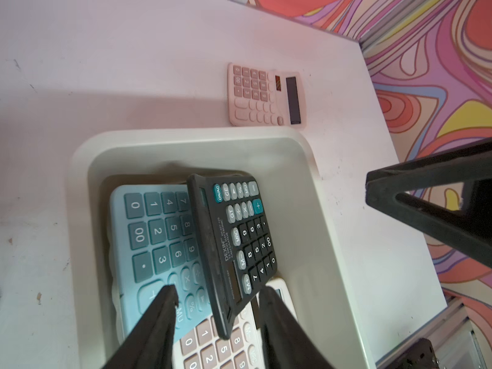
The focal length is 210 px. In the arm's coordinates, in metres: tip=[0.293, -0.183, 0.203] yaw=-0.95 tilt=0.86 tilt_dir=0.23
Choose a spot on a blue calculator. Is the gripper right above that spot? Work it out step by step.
Blue calculator: at (154, 249)
Where the gripper would land: (173, 277)
Offset right in the picture: about -0.017 m
Offset up in the picture: about 0.021 m
Picture right, in the arm's axes = (cos(yaw), sin(yaw)) = (cos(-0.95), sin(-0.95)) = (0.582, -0.813)
Picture up, in the arm's axes = (-sin(yaw), cos(yaw)) = (0.813, 0.582)
Move = offset right * picture right + offset up * picture up = -0.017 * (0.582, -0.813) + 0.021 * (0.813, 0.582) = (0.007, 0.026) m
Target = tip + move = (0.293, -0.183) + (0.007, 0.026) = (0.300, -0.157) m
Distance to move = sqrt(0.007^2 + 0.026^2) = 0.027 m
Lined up (within 0.02 m)? 0.027 >= 0.02, so no
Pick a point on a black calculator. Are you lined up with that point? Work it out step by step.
Black calculator: at (236, 250)
Where the gripper would land: (173, 277)
Offset right in the picture: about 0.060 m
Offset up in the picture: about 0.020 m
Picture right, in the arm's axes = (cos(yaw), sin(yaw)) = (cos(-0.95), sin(-0.95)) = (0.582, -0.813)
Picture up, in the arm's axes = (-sin(yaw), cos(yaw)) = (0.813, 0.582)
Move = offset right * picture right + offset up * picture up = 0.060 * (0.582, -0.813) + 0.020 * (0.813, 0.582) = (0.051, -0.037) m
Target = tip + move = (0.293, -0.183) + (0.051, -0.037) = (0.344, -0.220) m
Distance to move = sqrt(0.051^2 + (-0.037)^2) = 0.063 m
Lined up (within 0.02 m)? 0.063 >= 0.02, so no
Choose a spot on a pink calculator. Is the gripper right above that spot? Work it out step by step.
Pink calculator: at (265, 94)
Where the gripper would land: (173, 277)
Offset right in the picture: about 0.170 m
Offset up in the picture: about 0.278 m
Picture right, in the arm's axes = (cos(yaw), sin(yaw)) = (cos(-0.95), sin(-0.95)) = (0.582, -0.813)
Picture up, in the arm's axes = (-sin(yaw), cos(yaw)) = (0.813, 0.582)
Move = offset right * picture right + offset up * picture up = 0.170 * (0.582, -0.813) + 0.278 * (0.813, 0.582) = (0.325, 0.024) m
Target = tip + move = (0.293, -0.183) + (0.325, 0.024) = (0.618, -0.159) m
Distance to move = sqrt(0.325^2 + 0.024^2) = 0.326 m
Lined up (within 0.02 m)? 0.326 >= 0.02, so no
